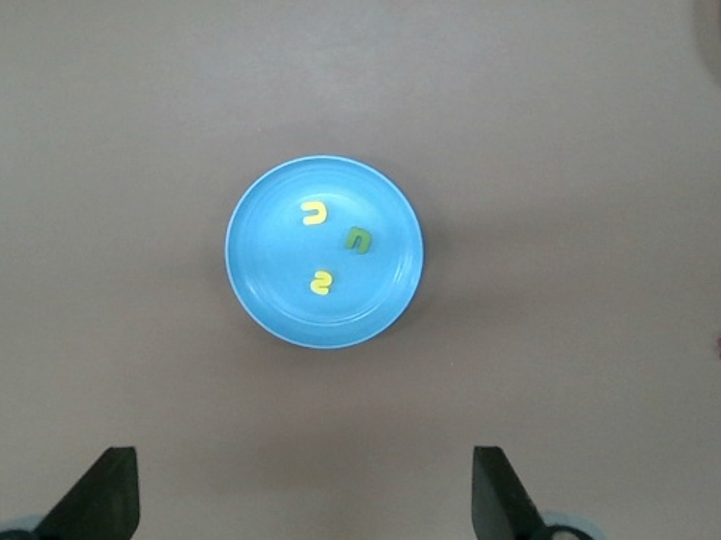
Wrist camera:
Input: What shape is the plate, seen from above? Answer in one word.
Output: Round
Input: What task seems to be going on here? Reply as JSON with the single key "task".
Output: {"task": "placing small letter-like pieces on a plate or picking them up from it"}
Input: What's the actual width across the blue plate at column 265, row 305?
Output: 198 mm
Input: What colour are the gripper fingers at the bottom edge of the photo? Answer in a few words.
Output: Black or very dark
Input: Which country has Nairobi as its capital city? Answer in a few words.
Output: Kenya, in East Africa
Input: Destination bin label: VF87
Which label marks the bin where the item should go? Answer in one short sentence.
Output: The item should go in the bin labelled VF87.
